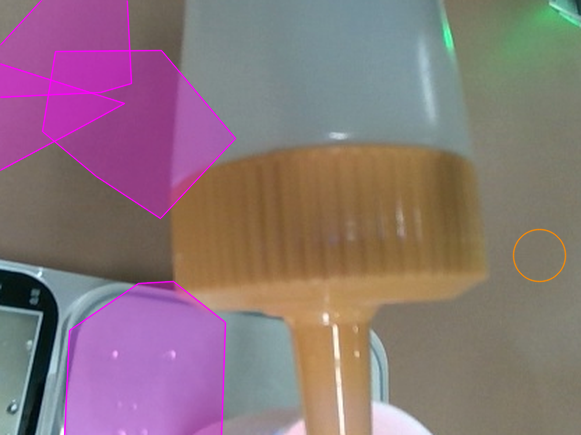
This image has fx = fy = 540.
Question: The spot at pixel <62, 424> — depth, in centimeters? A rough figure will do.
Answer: 18

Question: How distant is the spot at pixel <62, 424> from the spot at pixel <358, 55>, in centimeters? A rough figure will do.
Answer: 17

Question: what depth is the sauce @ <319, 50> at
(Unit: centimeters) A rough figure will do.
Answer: 8

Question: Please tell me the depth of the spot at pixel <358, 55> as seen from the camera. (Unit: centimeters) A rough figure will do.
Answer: 8

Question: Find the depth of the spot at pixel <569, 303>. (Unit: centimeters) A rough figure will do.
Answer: 39

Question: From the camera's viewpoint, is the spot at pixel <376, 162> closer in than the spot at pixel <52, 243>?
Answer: yep

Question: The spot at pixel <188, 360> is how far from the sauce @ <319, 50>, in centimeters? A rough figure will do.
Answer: 16

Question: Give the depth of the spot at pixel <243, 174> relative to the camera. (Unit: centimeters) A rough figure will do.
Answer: 7

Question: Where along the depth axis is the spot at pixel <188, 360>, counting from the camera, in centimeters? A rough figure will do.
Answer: 21

